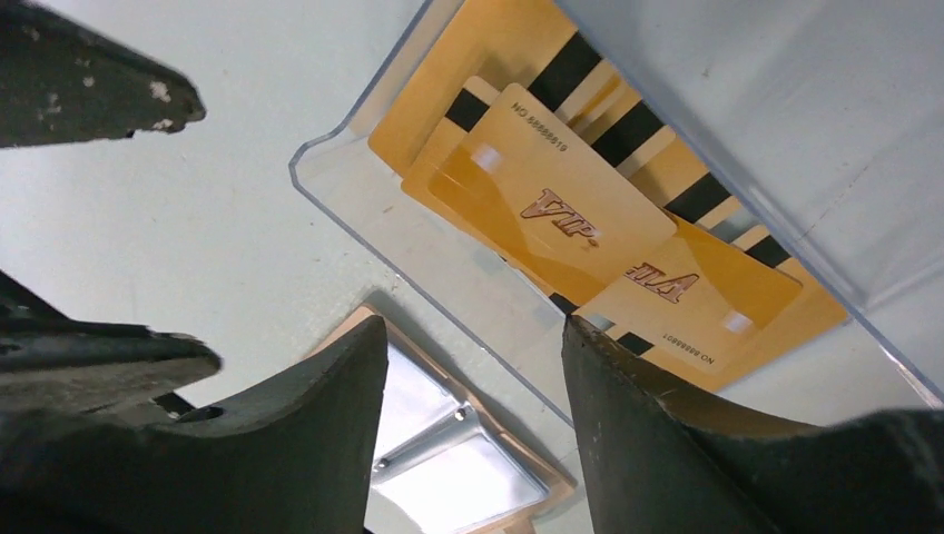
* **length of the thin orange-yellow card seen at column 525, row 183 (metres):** 0.084
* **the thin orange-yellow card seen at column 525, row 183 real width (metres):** 0.054
